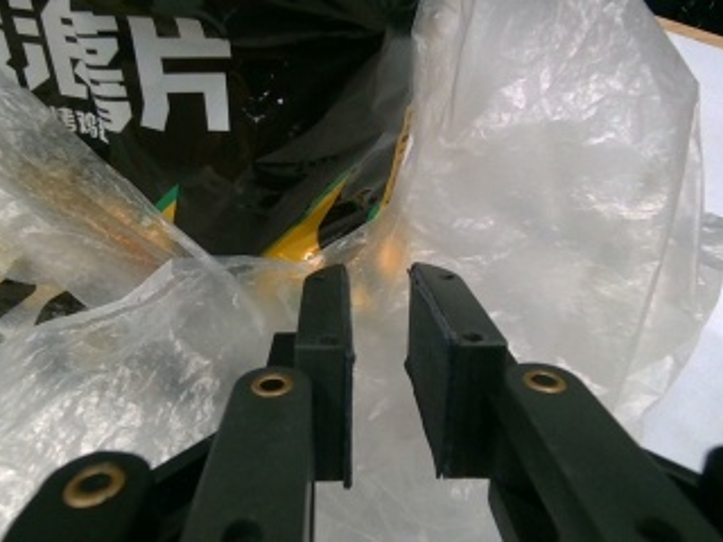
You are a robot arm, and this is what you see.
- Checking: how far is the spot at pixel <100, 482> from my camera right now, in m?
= 0.056
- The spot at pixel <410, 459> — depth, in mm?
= 137
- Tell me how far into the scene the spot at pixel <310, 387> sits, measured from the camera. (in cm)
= 6.8
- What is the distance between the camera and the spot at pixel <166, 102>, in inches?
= 3.9
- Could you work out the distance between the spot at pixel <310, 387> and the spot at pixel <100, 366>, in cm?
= 8.1
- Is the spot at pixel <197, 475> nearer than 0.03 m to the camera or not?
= No
